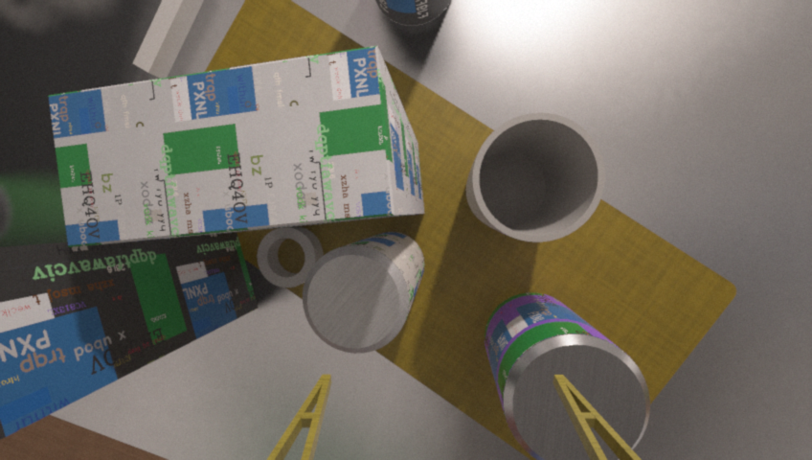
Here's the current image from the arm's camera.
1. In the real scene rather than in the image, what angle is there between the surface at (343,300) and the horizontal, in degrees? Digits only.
0
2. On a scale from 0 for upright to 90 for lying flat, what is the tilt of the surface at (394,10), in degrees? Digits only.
0
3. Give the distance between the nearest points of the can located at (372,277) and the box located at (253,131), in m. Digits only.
0.012
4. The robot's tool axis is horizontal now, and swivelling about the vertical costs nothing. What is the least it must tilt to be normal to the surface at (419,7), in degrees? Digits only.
0
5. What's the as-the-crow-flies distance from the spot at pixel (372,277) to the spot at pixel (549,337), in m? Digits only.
0.100
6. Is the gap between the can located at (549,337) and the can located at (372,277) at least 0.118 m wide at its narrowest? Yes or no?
No.
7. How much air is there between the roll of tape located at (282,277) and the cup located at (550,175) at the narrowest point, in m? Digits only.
0.127
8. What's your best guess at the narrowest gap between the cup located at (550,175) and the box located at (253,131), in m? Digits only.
0.033
